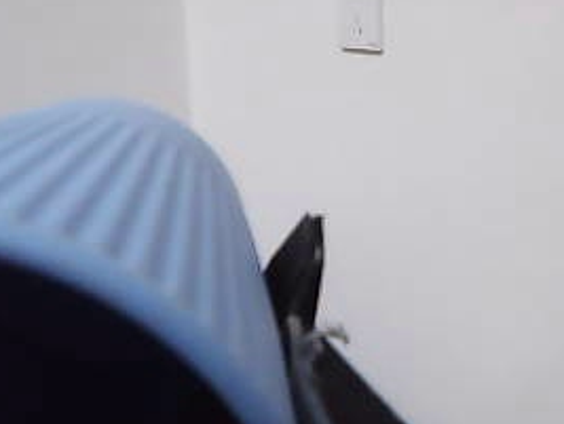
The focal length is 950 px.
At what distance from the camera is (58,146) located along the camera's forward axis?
0.125m

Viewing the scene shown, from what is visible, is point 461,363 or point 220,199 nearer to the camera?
point 220,199

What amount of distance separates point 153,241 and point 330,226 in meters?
1.086

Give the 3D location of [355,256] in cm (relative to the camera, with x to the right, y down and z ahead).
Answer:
(9.0, 5.4, 115.6)

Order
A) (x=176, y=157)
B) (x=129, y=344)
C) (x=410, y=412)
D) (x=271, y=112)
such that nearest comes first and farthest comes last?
(x=176, y=157), (x=129, y=344), (x=410, y=412), (x=271, y=112)

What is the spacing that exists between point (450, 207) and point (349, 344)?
0.293 meters

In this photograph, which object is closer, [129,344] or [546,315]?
[129,344]

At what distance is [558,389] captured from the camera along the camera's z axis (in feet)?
3.127

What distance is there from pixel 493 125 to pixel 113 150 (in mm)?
853

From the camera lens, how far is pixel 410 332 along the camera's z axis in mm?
1112

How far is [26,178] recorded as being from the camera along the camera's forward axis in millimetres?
106

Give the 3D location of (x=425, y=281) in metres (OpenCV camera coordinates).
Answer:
(0.162, 0.078, 1.072)

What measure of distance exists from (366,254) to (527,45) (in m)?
0.349

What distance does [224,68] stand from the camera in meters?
1.300

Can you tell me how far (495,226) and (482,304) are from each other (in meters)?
0.093

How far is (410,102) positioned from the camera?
3.374ft

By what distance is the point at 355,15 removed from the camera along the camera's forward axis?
3.504 ft

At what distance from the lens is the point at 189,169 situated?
5.59 inches

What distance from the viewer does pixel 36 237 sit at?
3.44 inches

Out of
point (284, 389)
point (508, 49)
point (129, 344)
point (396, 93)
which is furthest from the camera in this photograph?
point (396, 93)

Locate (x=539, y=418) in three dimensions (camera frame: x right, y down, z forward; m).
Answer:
(0.264, 0.212, 0.983)

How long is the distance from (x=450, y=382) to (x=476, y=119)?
310 mm
